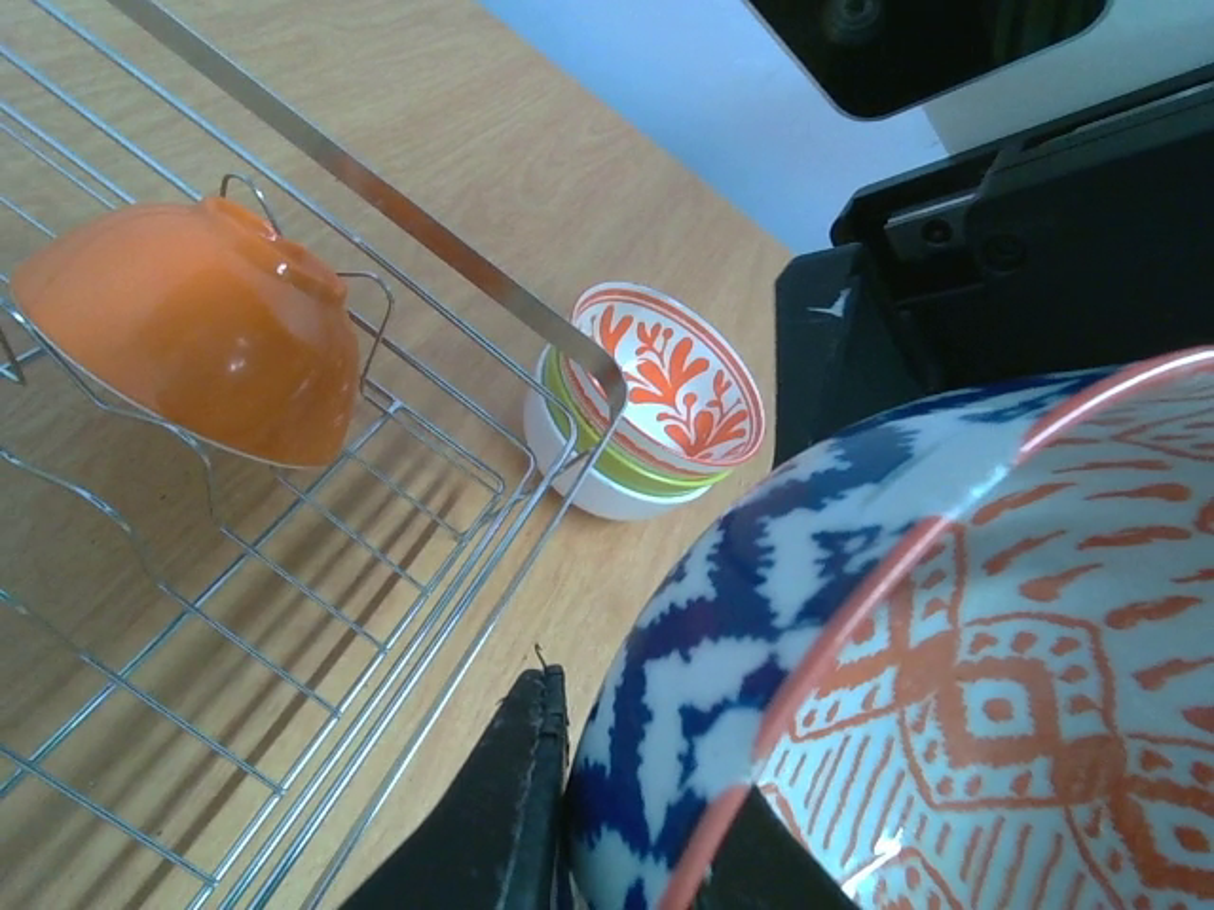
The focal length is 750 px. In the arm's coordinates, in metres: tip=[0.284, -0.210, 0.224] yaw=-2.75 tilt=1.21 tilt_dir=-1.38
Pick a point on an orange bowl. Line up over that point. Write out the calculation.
Orange bowl: at (190, 332)
Spot straight below the gripper: (605, 712)
Error right in the picture ≈ -0.088 m
Error up in the picture ≈ 0.134 m
Picture right, in the arm's axes = (cos(yaw), sin(yaw)) = (cos(-2.75), sin(-2.75)) = (-0.924, -0.382)
Picture up, in the arm's axes = (-sin(yaw), cos(yaw)) = (0.382, -0.924)
Move = error right × picture right + error up × picture up = -0.088 × (-0.924, -0.382) + 0.134 × (0.382, -0.924) = (0.133, -0.090) m
Goal = tip + move = (0.284, -0.210) + (0.133, -0.090) = (0.417, -0.300) m
Distance to move = √(0.133² + (-0.090)²) = 0.161 m
Already lined up (within 0.02 m)? 0.161 ≥ 0.02, so no
